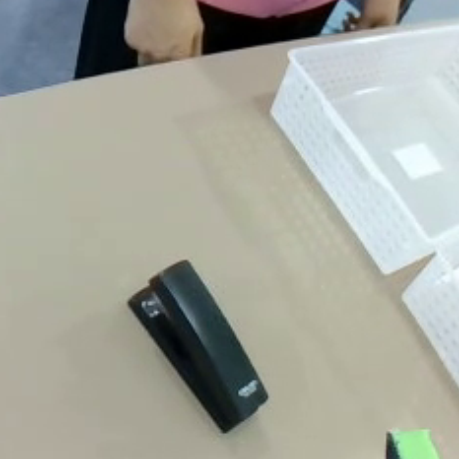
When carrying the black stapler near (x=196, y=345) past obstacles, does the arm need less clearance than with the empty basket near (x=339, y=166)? yes
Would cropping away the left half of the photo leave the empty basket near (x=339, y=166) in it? yes
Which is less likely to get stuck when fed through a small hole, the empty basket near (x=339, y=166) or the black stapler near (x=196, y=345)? the black stapler
